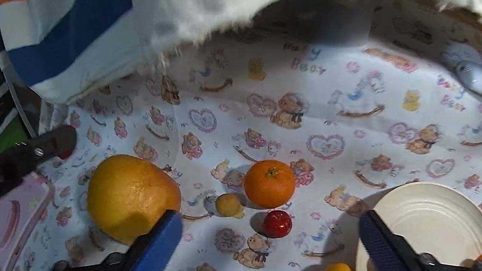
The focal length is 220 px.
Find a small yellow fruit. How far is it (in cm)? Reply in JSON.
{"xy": [228, 205], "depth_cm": 20.5}
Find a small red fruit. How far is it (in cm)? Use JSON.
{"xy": [277, 224], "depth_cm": 19.2}
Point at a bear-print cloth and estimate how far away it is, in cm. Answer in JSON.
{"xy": [344, 128], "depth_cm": 19.5}
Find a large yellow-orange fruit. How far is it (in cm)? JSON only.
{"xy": [132, 197], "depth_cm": 14.0}
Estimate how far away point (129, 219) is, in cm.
13.6
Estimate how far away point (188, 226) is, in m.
0.204
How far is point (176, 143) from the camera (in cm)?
26.7
